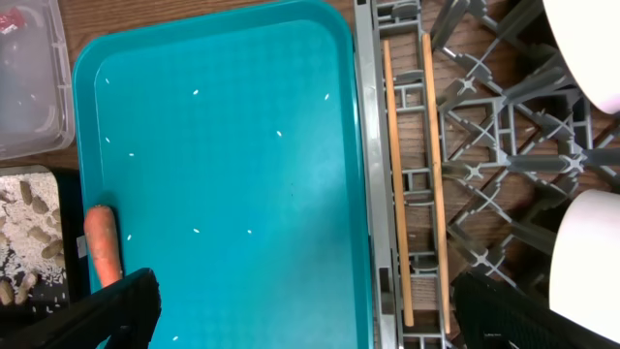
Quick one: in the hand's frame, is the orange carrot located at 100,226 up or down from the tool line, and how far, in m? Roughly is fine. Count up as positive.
-0.11
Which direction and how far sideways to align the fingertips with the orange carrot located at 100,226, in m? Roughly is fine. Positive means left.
0.22
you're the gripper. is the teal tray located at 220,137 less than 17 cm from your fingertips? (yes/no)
no
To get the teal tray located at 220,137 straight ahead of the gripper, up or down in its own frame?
down
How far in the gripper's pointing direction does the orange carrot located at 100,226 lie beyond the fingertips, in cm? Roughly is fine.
20
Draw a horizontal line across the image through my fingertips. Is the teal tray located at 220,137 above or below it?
above
